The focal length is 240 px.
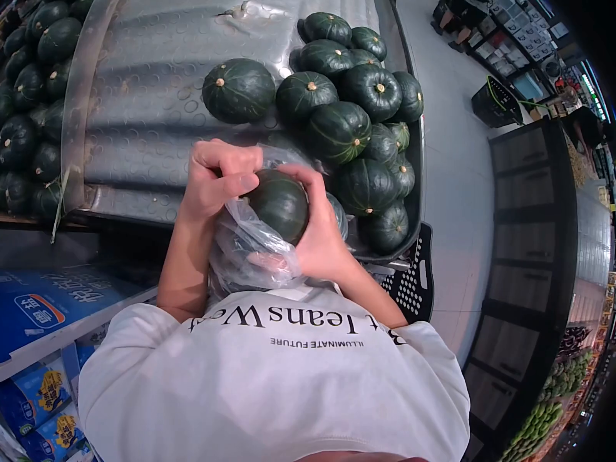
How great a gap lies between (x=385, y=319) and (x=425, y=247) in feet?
2.614

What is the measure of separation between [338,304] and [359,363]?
3.65 inches

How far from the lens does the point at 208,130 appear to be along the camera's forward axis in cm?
33.6

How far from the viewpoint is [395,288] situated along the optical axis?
3.572 feet

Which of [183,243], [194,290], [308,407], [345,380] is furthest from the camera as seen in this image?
[194,290]

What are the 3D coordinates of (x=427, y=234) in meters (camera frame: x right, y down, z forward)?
(0.543, 0.008, 0.972)

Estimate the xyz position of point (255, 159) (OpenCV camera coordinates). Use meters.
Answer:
(-0.052, -0.073, 0.228)

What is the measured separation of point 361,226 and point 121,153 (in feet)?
1.571

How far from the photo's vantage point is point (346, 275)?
0.872 feet

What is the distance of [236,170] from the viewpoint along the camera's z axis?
19.1 cm

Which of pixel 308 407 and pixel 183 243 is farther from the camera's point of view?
pixel 183 243

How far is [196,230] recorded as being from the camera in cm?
25.4

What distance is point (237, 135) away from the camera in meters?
0.349

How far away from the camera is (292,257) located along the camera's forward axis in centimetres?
21.7

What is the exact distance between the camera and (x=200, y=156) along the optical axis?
0.622 feet

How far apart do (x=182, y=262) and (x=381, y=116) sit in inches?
13.62

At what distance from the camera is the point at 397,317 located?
0.329 metres

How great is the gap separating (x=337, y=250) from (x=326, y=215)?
4.5 centimetres

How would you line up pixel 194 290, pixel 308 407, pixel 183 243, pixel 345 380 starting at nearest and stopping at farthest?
pixel 308 407 < pixel 345 380 < pixel 183 243 < pixel 194 290

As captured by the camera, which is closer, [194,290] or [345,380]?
[345,380]

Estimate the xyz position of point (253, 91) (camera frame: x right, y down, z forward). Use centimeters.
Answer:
(-6.1, -17.6, 25.4)

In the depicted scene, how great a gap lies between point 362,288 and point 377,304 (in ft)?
0.132

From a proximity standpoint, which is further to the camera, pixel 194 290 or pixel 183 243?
pixel 194 290
